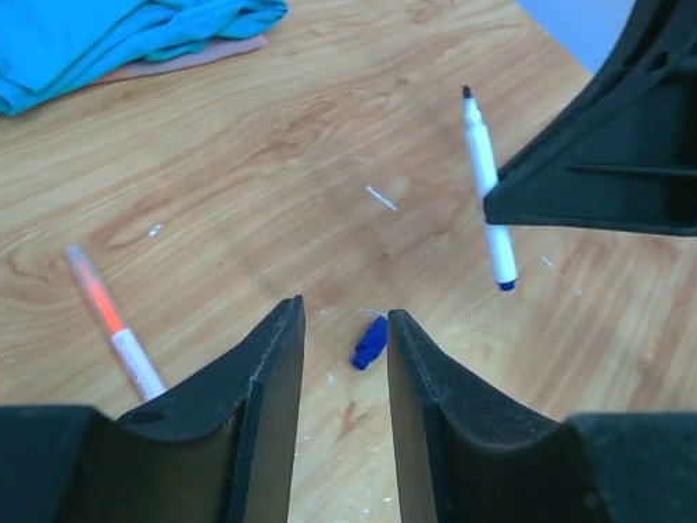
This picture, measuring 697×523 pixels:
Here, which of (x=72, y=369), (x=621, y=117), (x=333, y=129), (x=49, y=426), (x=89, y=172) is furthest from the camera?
(x=333, y=129)

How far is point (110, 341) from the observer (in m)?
0.263

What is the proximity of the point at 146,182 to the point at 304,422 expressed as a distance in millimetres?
163

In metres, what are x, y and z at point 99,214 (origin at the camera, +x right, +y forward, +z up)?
(-0.136, 0.292, 0.026)

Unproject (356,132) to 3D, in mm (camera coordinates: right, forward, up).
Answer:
(6, 405, 97)

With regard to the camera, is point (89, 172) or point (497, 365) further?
point (497, 365)

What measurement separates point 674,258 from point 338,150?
33.0cm

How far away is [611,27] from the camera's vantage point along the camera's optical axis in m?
0.611

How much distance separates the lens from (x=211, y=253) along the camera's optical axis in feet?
1.011

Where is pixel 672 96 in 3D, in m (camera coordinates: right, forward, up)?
(0.119, 0.196, 0.061)

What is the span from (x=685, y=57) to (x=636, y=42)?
0.088ft

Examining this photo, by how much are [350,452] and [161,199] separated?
0.579ft

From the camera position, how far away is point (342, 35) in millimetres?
457

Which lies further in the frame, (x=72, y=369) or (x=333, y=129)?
(x=333, y=129)

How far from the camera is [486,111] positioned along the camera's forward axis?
1.599 ft

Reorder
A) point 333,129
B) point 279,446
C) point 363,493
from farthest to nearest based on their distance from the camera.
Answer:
1. point 333,129
2. point 363,493
3. point 279,446

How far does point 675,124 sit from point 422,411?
0.590 feet

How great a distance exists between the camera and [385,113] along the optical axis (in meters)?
0.429

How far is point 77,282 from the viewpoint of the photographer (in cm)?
27.1

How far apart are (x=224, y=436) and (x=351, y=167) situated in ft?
1.088

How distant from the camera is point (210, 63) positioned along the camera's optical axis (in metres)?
0.378

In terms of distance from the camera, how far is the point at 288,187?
35.3 cm
